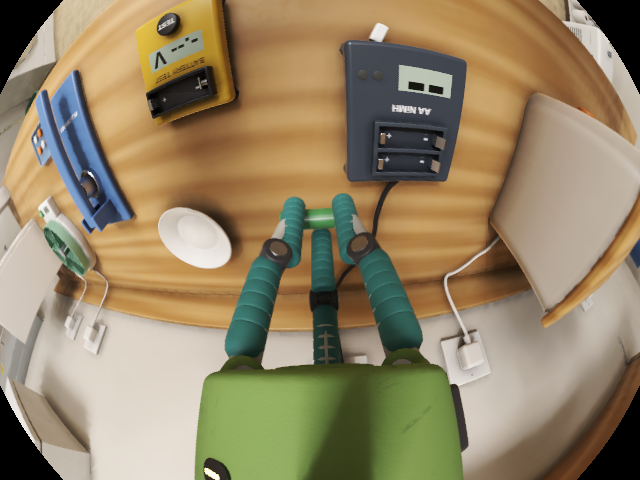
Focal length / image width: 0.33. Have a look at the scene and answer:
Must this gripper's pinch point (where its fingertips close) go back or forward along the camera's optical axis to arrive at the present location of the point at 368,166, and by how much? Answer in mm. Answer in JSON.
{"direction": "forward", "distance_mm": 51}

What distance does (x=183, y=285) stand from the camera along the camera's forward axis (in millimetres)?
356

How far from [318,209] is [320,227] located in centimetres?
1.2

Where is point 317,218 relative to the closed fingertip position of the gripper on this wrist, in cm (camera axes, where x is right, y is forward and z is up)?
(-0.2, 0.5, 0.5)

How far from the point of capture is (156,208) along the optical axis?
0.23m

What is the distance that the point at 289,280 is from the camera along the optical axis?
340mm

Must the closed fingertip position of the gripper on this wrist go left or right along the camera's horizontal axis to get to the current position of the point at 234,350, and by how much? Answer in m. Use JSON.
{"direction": "left", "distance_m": 0.026}

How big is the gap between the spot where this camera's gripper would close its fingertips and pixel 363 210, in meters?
0.13

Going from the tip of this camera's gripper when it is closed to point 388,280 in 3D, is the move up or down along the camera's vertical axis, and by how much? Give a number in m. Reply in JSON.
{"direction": "down", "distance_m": 0.023}

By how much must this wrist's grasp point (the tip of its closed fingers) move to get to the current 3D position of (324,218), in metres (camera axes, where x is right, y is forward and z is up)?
(0.003, 0.005, 0.005)

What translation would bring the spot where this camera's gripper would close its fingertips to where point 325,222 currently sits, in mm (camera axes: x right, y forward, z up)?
(4, 6, 2)

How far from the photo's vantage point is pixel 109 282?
37.1cm

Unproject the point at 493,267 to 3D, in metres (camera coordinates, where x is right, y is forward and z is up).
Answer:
(0.377, 0.349, -0.060)

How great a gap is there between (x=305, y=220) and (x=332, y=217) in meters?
0.02

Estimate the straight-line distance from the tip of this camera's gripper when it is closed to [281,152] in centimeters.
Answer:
10.6

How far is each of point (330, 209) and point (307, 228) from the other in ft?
0.06

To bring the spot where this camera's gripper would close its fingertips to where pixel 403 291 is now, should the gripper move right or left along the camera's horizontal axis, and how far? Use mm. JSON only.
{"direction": "right", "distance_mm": 29}

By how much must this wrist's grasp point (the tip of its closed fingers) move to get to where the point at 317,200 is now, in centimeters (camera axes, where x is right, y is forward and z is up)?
(-0.3, 10.5, 3.5)

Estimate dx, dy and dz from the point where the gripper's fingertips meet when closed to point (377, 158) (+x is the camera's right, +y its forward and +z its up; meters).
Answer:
(0.049, 0.038, 0.061)

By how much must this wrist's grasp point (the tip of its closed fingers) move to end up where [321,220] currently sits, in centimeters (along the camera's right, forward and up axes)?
(0.1, 0.6, 0.4)
